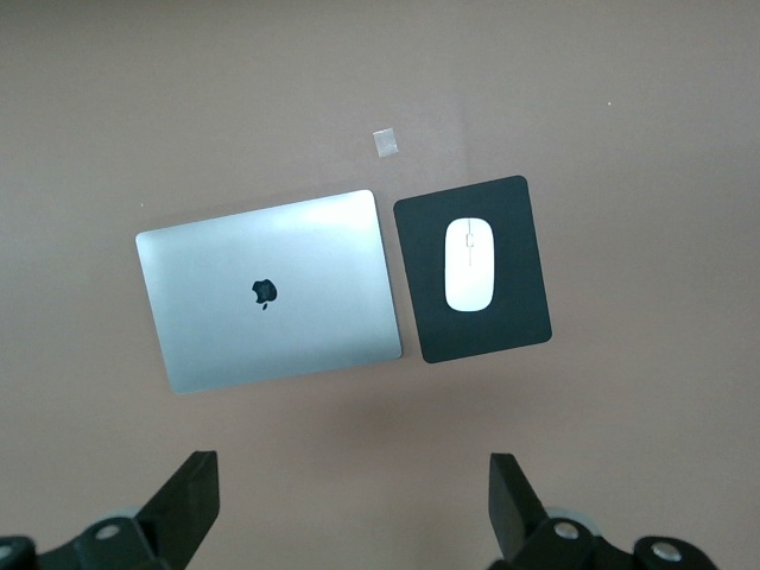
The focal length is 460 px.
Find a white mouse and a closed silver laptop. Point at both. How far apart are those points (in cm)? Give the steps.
White mouse: pixel (470, 265), depth: about 56.0 cm
Closed silver laptop: pixel (271, 291), depth: about 56.8 cm
Difference across the image: about 24.6 cm
Depth difference = 56.8 - 56.0 = 0.8 cm
Straight-line distance = sqrt(difference across the image^2 + depth difference^2) = sqrt(24.6^2 + 0.8^2) = 24.6 cm
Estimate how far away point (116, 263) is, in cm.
58.5
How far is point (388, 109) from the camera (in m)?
0.546
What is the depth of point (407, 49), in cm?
53.6
